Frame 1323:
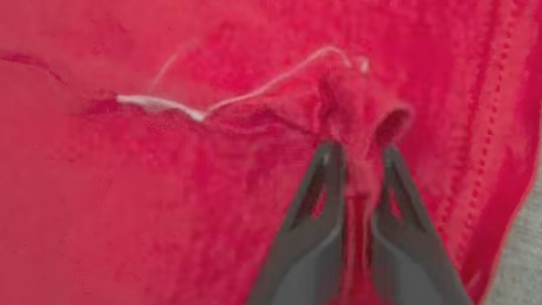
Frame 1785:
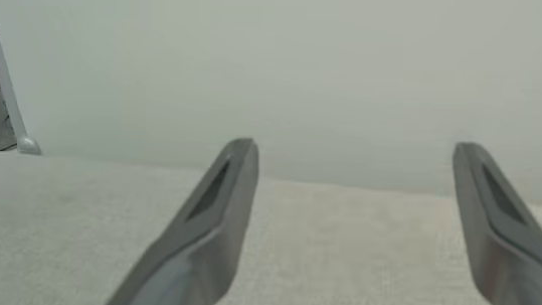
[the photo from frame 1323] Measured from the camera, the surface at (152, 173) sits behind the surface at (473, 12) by 2.8 centimetres.
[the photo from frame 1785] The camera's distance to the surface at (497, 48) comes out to 55.7 centimetres.
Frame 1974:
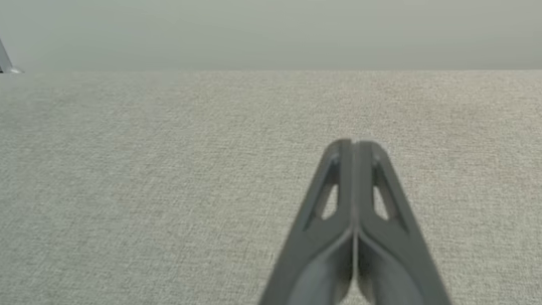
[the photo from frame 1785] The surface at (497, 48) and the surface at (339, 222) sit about 30.7 centimetres from each other.
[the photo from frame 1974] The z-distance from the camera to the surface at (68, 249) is 31.0 centimetres.
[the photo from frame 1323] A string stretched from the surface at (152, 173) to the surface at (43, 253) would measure 3.6 centimetres.
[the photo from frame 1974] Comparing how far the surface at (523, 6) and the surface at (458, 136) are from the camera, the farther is the surface at (523, 6).
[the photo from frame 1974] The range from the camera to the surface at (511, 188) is 28.9 centimetres.
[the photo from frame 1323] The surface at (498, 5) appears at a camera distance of 10.6 centimetres.
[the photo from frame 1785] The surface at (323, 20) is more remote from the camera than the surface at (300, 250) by 23.0 centimetres.
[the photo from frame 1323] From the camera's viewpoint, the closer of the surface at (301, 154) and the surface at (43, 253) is the surface at (301, 154).
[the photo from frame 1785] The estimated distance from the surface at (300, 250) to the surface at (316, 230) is 3.2 centimetres.
